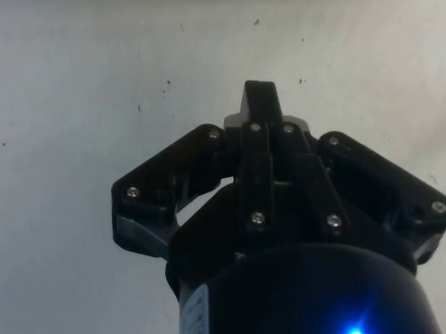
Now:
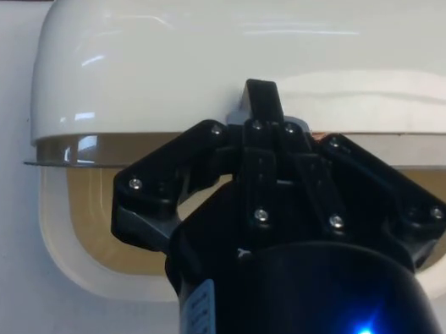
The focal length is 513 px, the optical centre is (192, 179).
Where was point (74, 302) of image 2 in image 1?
out of view
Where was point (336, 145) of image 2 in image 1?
moved
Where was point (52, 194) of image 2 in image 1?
out of view
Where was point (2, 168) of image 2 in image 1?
out of view
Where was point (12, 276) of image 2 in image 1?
out of view
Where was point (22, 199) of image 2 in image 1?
out of view
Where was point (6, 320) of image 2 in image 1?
out of view
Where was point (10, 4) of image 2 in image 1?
out of view
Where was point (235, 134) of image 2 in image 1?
moved
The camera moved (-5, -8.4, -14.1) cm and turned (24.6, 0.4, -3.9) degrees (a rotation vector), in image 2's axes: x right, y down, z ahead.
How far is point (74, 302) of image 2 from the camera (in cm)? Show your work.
Same point in image 1: out of view, so can't triangulate
Depth by eye ≈ 54.0 cm
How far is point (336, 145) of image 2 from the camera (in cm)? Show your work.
Same point in image 1: it moved, so can't triangulate
Depth by eye ≈ 17.6 cm
